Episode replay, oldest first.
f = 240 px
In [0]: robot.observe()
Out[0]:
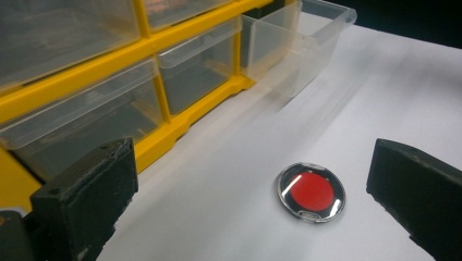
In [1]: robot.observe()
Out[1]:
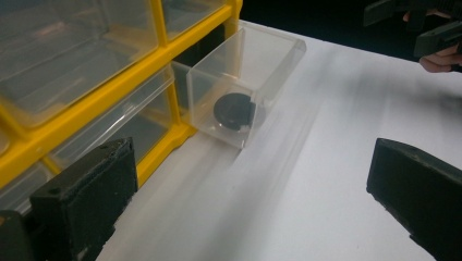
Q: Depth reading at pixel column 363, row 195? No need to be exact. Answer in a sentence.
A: Pixel column 363, row 195 has a depth from the camera of 25 centimeters.
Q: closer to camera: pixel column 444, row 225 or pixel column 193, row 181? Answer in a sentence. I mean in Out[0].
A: The nearer to the camera, of pixel column 444, row 225 and pixel column 193, row 181, is pixel column 444, row 225.
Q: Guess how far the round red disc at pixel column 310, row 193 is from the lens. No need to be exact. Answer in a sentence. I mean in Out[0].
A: The estimated depth of the round red disc at pixel column 310, row 193 from the camera is 22 centimeters.
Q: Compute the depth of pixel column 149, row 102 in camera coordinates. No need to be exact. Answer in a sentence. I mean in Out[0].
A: The distance from the camera to pixel column 149, row 102 is 23 centimeters.
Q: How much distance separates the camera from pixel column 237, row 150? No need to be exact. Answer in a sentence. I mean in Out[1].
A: The range from the camera to pixel column 237, row 150 is 29 centimeters.
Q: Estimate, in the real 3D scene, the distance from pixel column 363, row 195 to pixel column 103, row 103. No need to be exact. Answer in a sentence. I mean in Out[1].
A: The real-world distance between pixel column 363, row 195 and pixel column 103, row 103 is approximately 26 centimeters.
